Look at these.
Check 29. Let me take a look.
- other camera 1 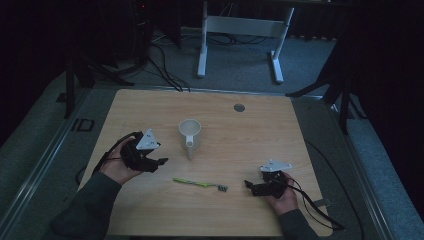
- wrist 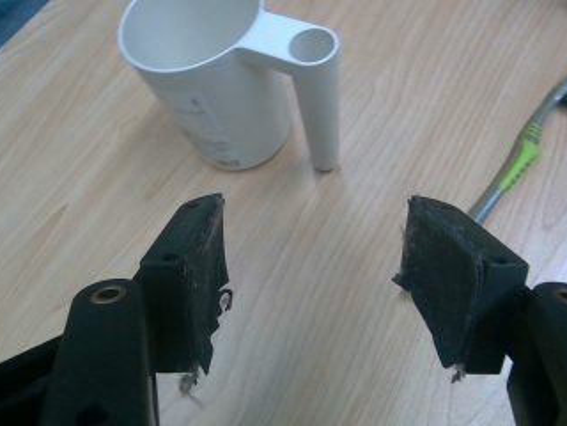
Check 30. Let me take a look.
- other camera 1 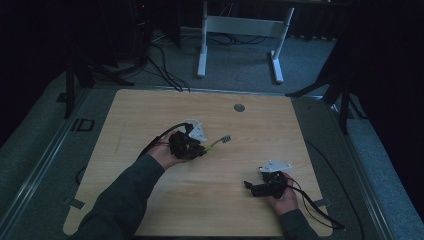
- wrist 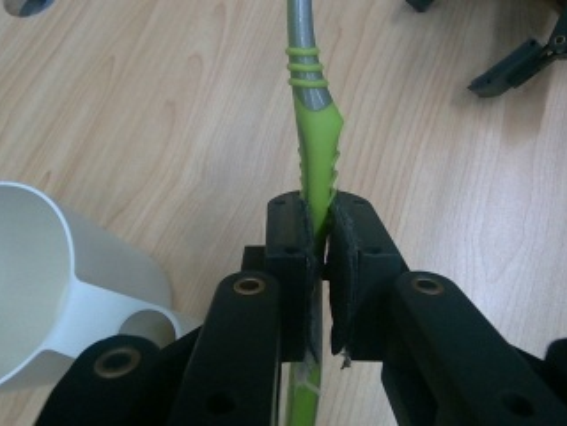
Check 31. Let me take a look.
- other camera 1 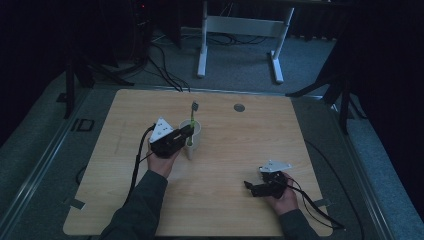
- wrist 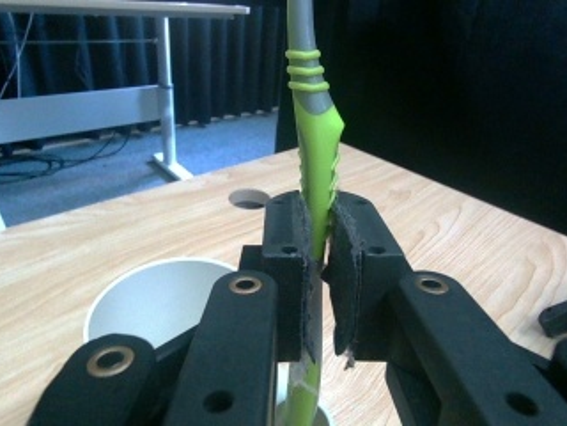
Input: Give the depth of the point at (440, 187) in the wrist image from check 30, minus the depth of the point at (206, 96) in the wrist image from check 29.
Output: 3.9 cm
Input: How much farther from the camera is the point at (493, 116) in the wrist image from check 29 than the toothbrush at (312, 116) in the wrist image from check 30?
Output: 15.3 cm
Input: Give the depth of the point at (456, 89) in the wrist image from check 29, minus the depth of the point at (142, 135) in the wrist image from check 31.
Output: -185.1 cm
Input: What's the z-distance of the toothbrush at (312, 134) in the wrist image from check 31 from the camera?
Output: 9.3 cm
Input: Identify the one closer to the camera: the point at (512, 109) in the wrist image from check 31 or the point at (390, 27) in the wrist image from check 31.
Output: The point at (512, 109) in the wrist image from check 31
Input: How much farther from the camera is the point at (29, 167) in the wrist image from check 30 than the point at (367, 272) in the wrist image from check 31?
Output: 18.3 cm
